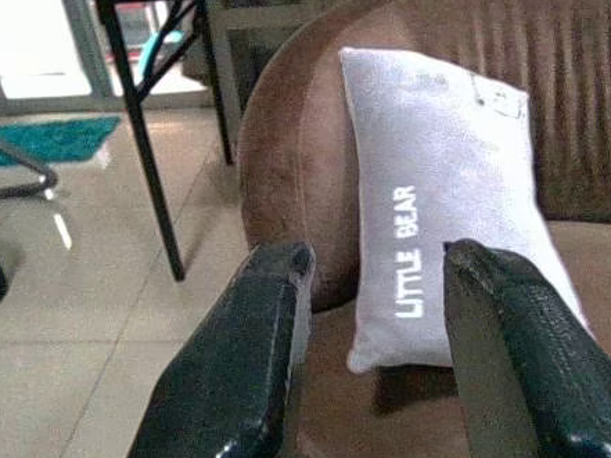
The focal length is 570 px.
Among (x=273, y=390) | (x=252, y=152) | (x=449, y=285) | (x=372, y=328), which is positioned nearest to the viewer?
(x=273, y=390)

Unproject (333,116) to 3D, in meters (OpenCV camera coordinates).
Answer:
(0.035, -0.137, 0.689)

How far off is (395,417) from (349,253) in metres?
0.196

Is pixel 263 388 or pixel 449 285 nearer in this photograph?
pixel 263 388

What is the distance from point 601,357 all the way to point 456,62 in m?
0.785

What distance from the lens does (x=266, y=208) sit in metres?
0.670

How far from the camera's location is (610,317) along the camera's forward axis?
660 millimetres

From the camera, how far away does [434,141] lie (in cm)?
61.4

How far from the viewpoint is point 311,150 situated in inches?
26.54

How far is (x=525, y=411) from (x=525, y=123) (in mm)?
687

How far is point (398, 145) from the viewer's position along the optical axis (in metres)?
0.624

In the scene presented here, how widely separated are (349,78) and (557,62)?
32.1cm

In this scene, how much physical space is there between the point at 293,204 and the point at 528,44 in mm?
424

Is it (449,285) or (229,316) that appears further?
(449,285)

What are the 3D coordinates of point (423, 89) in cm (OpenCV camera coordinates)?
(13.8, -16.3, 65.0)

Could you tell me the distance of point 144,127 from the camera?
3.809ft

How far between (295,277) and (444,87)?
62.0cm

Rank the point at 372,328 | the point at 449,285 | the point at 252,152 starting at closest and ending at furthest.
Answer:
the point at 449,285
the point at 372,328
the point at 252,152

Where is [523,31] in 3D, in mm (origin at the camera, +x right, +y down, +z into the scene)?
(312, -284, 784)

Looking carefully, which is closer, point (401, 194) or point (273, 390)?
point (273, 390)

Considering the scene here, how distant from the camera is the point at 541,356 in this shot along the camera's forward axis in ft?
0.213

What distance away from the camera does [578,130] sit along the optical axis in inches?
31.33

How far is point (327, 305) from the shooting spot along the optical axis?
72.5 centimetres
